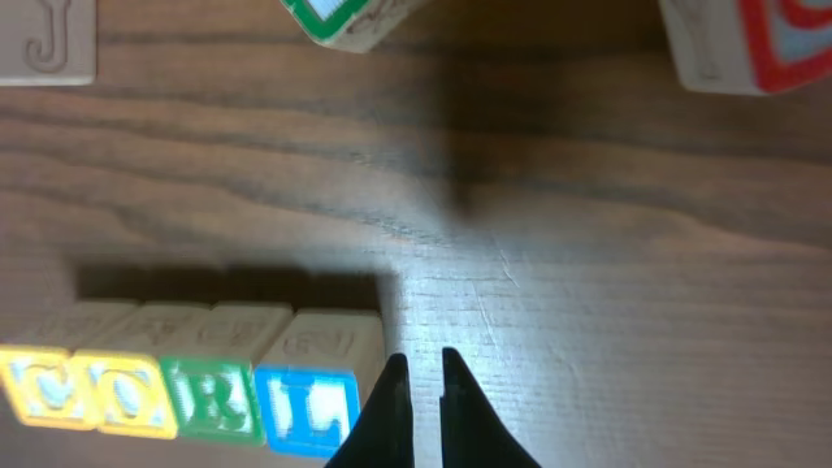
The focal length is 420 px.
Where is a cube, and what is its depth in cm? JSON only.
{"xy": [50, 397], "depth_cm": 13.4}
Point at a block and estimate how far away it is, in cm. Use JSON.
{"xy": [212, 352], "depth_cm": 12.2}
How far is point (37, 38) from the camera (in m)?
0.106
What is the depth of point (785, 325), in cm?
11.6
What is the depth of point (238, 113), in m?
0.123
